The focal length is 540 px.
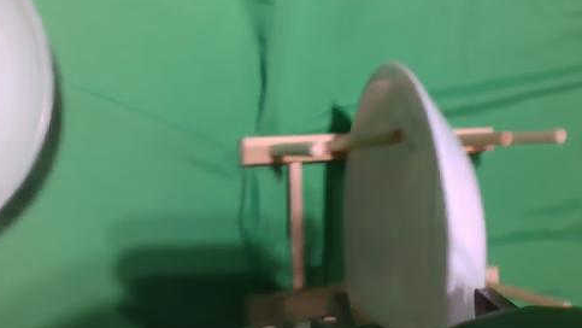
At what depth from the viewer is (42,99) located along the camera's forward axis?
311 millimetres

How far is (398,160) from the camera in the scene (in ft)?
1.02

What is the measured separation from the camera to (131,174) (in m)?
0.37

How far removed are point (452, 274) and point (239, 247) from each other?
0.649ft

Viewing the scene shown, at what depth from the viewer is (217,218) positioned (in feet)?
1.28

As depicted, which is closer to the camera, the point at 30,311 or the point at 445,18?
the point at 30,311

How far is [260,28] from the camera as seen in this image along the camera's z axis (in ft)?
1.31

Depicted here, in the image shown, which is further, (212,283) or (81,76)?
(212,283)

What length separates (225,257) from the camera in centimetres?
39.1

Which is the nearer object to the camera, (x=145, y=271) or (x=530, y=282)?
(x=145, y=271)

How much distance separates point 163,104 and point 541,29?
0.33m

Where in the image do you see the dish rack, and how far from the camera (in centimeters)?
(297,218), 39.9 centimeters

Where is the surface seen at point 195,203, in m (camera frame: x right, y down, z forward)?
(-0.067, 0.028, 0.386)

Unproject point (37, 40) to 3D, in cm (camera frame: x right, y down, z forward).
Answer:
(-13.8, -6.7, 30.8)

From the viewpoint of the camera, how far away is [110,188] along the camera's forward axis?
1.210ft

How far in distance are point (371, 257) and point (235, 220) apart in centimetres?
10.3

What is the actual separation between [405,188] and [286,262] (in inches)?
5.39

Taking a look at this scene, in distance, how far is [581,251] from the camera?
0.49m
